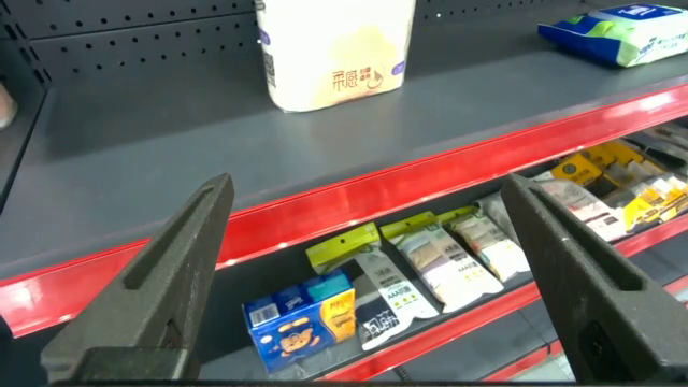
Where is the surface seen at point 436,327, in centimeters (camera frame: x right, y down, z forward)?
(16.8, 24.0, 63.7)

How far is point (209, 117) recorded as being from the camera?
36.8 cm

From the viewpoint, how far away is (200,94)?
0.41 metres

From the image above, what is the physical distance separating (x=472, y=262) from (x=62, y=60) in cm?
72.8

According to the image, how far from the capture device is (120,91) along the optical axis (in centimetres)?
41.5

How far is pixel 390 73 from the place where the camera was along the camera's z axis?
1.273 ft

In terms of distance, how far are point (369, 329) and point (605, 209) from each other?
1.991 ft

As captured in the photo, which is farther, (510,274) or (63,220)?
(510,274)

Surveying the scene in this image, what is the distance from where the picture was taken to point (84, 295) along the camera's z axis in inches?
9.73

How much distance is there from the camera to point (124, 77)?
444mm

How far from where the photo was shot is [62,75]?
42.5cm

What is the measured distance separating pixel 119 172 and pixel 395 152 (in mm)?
242

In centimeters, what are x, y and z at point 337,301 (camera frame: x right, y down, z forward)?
(-1.3, 15.8, 52.5)

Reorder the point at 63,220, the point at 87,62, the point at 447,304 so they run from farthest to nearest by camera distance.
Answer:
the point at 447,304, the point at 87,62, the point at 63,220

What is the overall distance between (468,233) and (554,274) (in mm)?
697

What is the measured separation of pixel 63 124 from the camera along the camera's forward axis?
363 millimetres

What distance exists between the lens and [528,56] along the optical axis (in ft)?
1.57

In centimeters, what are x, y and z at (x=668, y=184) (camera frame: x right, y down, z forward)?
(74.3, -2.8, 79.8)

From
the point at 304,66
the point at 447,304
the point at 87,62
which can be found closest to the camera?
the point at 304,66

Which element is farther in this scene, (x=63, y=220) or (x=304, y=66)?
(x=304, y=66)

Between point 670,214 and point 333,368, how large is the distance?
2.753 ft

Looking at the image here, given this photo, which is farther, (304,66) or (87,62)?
(87,62)

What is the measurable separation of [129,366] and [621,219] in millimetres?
955
